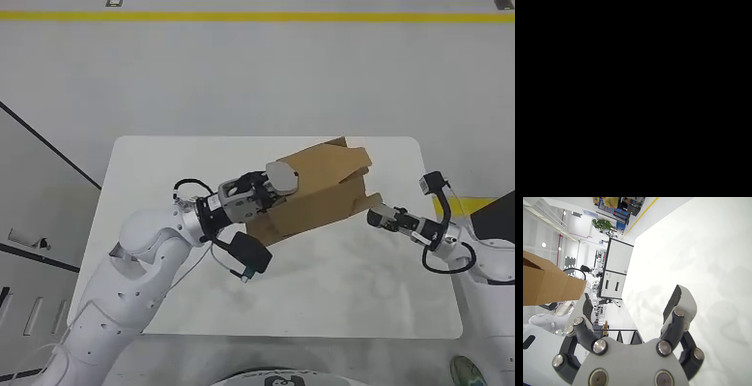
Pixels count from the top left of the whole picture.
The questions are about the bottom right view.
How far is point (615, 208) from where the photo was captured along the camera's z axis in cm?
349.3

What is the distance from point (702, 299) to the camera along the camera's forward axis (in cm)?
19.5

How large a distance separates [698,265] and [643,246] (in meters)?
0.456

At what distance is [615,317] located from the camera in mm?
3639

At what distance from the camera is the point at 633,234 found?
316.8cm

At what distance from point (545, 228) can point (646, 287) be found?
665.5 centimetres

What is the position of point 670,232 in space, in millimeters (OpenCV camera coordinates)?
(153, -235, 344)

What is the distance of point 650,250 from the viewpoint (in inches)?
19.12

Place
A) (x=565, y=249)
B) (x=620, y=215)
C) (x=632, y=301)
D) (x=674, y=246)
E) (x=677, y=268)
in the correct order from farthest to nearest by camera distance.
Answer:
(x=565, y=249), (x=620, y=215), (x=632, y=301), (x=674, y=246), (x=677, y=268)

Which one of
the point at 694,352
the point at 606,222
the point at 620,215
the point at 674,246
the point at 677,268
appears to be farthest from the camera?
the point at 606,222

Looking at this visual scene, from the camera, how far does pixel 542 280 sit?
0.589 ft

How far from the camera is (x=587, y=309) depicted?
0.100 metres

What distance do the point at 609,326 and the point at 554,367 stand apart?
4.627m

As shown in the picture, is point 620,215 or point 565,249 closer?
point 620,215

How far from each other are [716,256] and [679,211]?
0.254m

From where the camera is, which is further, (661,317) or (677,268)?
(661,317)

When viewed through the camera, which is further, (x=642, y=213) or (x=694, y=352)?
(x=642, y=213)

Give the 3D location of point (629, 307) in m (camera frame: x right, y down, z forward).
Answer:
(-0.031, 0.138, 0.634)

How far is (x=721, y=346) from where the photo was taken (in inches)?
5.69

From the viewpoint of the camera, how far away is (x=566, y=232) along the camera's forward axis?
485.2 centimetres

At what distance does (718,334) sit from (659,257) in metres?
0.336

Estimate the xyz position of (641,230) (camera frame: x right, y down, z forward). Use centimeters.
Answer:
(24.2, -168.8, 242.6)

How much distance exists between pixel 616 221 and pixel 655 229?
16.980 ft
